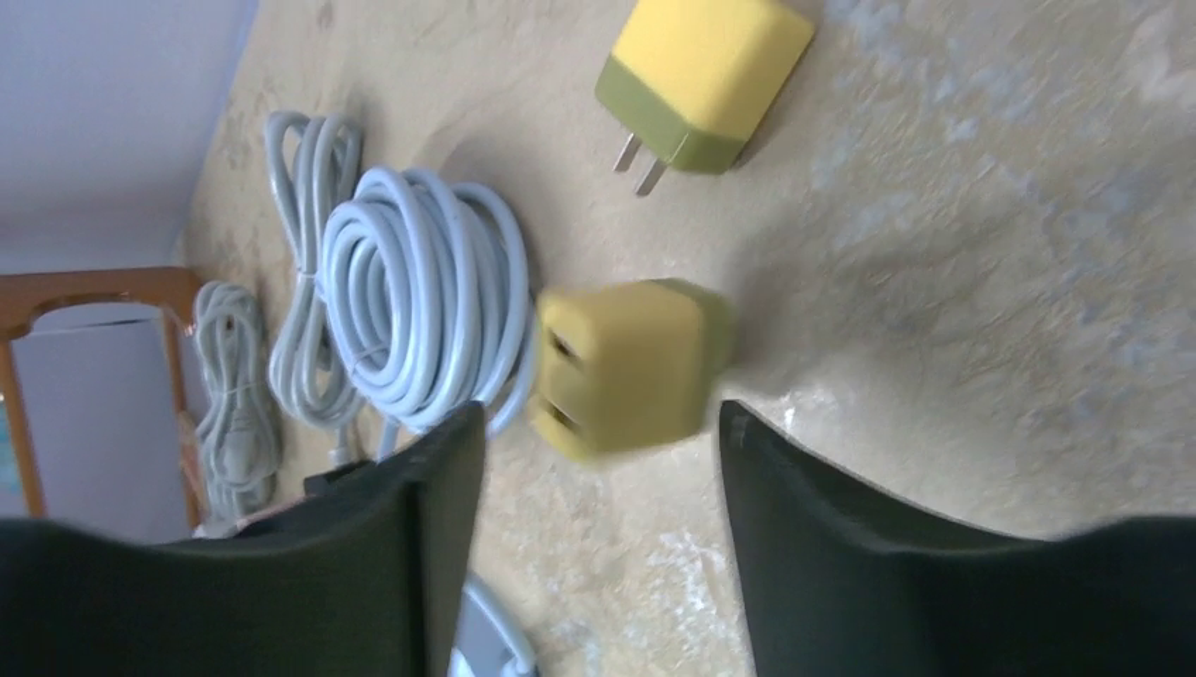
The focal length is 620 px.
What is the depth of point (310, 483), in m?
0.389
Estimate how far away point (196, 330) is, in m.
0.476
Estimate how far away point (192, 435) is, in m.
0.658
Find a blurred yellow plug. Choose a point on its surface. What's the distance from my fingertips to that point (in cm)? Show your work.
Where the fingertips would meet: pixel (602, 411), depth ≈ 15.0 cm
Blurred yellow plug: pixel (626, 364), depth ≈ 14.7 cm
Ahead = object depth - fingertip depth = 14.7 - 15.0 = -0.3 cm
Right of the fingertips ≈ 0.6 cm
Down from the fingertips ≈ -1.1 cm
Distance = sqrt(ahead^2 + right^2 + down^2) = sqrt((-0.3)^2 + 0.6^2 + (-1.1)^2) = 1.3 cm
